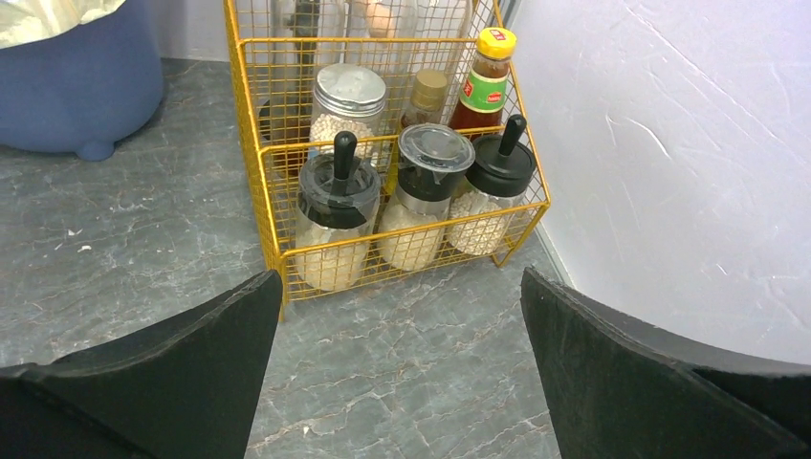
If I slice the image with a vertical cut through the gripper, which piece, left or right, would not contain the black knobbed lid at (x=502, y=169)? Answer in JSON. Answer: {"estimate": "left"}
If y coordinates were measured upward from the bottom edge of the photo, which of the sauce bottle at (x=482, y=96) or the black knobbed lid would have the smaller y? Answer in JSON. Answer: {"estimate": "the black knobbed lid"}
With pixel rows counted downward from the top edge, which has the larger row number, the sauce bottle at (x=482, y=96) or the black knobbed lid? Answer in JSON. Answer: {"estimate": "the black knobbed lid"}
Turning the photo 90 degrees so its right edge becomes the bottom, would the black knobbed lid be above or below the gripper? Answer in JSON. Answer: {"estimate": "below"}
